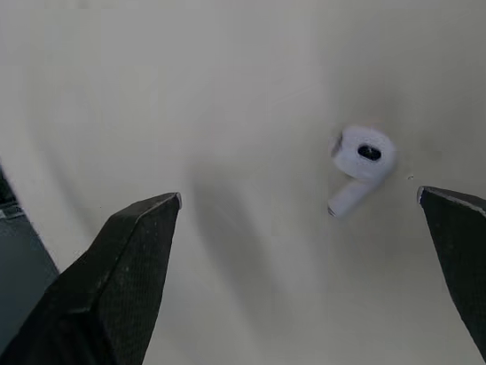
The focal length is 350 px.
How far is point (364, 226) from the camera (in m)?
0.109
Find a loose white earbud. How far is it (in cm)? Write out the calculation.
Pixel: (360, 165)
Edge pixels: (360, 201), (365, 127)
Size in the image = √((365 - 360)² + (201 - 127)²) = 74 px
Actual size ≈ 2.3 cm
Depth = focal length · actual size / size in the image = 350 · 2.3 / 74 = 10.9 cm
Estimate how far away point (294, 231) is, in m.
0.116
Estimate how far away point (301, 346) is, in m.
0.133
